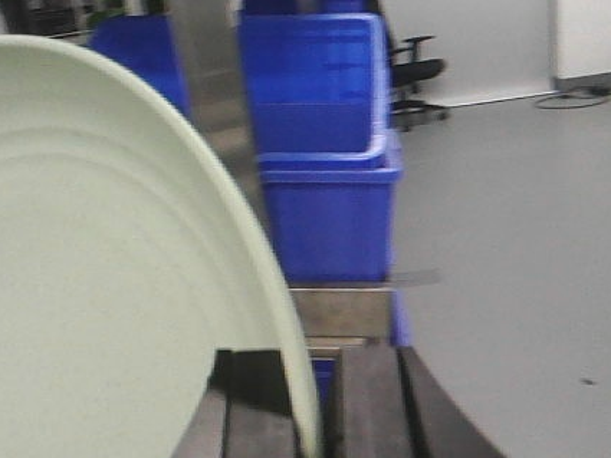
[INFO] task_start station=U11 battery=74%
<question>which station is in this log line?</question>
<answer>Station U11</answer>
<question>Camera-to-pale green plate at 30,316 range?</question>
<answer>~0.173 m</answer>
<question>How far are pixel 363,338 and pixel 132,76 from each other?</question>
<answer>~0.766 m</answer>
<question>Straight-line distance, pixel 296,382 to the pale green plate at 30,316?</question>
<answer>~0.097 m</answer>
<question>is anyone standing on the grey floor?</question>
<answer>No, nobody's there.</answer>
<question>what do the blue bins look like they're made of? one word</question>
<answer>Plastic</answer>
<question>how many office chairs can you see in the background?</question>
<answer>There is one office chair.</answer>
